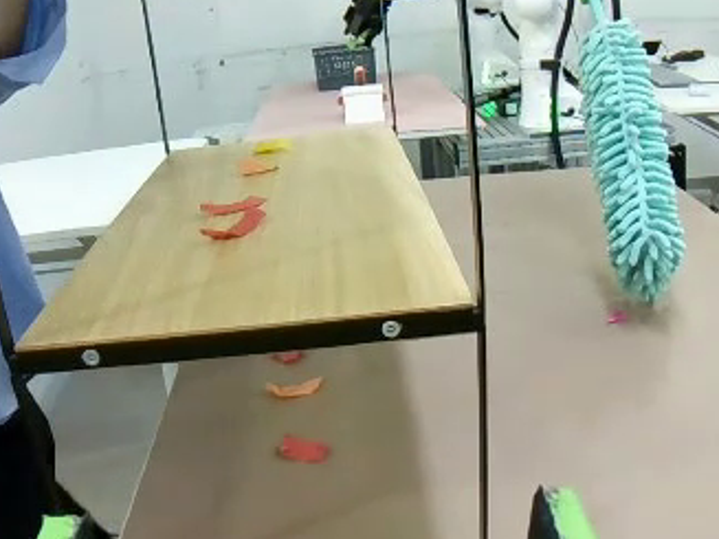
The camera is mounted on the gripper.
Does the shelf at (359, 251) appear deeper in the image than the point at (192, 119)?
1: Yes 2: No
-> 2
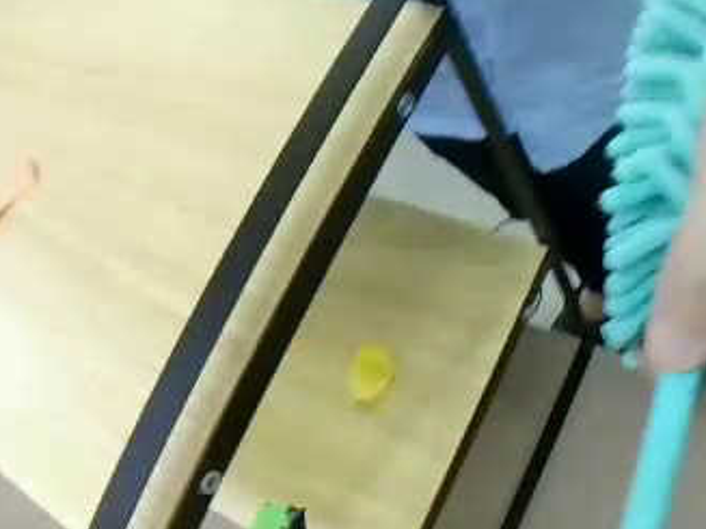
Does the point at (102, 413) appear deeper in the image than the point at (430, 195)?
1: Yes 2: No
-> 2
